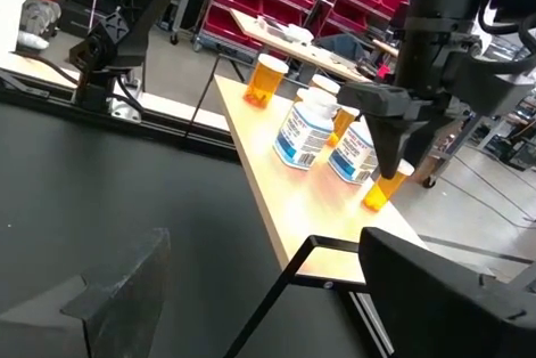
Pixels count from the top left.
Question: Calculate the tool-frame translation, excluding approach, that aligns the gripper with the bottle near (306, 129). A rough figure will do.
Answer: Right 0.07 metres and down 0.03 metres

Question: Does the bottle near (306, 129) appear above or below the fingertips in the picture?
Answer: Above

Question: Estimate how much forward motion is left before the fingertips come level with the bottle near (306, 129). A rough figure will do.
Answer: Approximately 0.29 metres

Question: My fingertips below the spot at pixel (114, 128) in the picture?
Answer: Yes

